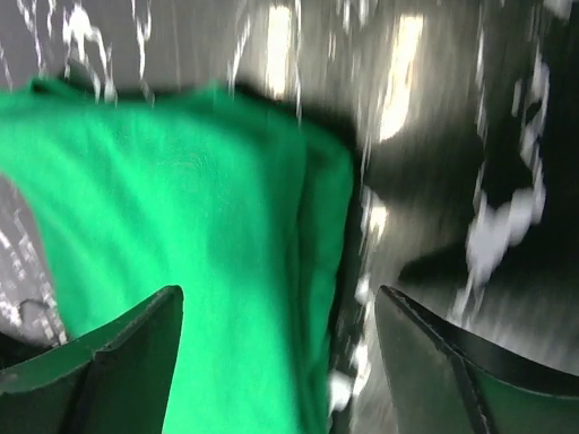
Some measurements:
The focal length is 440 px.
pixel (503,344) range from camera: 13.9 cm
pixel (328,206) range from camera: 14.6 cm
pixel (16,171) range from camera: 23.3 cm
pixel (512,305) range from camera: 13.2 cm
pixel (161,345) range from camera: 12.1 cm
